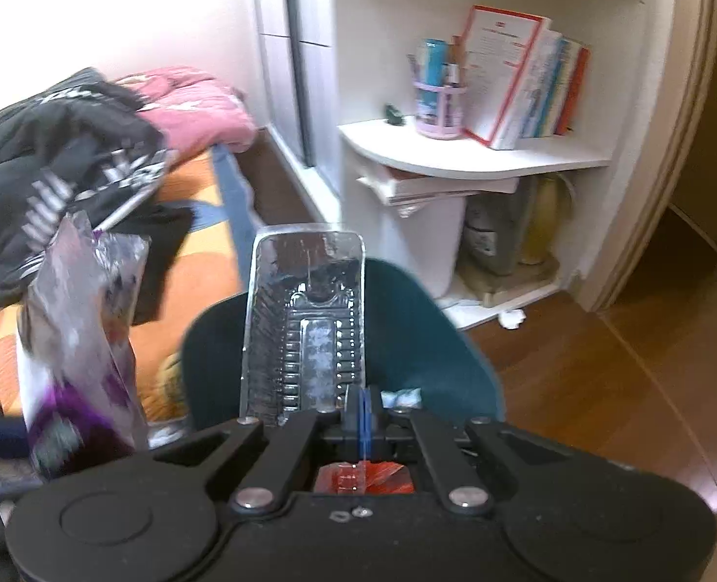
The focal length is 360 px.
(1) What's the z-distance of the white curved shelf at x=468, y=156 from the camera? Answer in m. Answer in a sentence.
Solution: The white curved shelf at x=468, y=156 sits 0.557 m from the camera.
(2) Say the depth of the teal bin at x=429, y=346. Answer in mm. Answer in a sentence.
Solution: The distance between the lens and the teal bin at x=429, y=346 is 334 mm.
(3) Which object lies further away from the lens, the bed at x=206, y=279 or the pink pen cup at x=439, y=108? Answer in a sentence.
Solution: In this photo, of the bed at x=206, y=279 and the pink pen cup at x=439, y=108, the more distant one is the pink pen cup.
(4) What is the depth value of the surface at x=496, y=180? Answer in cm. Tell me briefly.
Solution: The surface at x=496, y=180 is at a depth of 61.0 cm.
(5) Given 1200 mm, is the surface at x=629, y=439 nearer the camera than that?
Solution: yep
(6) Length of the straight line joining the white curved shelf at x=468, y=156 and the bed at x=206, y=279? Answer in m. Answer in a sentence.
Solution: The estimated distance from the bed at x=206, y=279 to the white curved shelf at x=468, y=156 is 0.445 m.
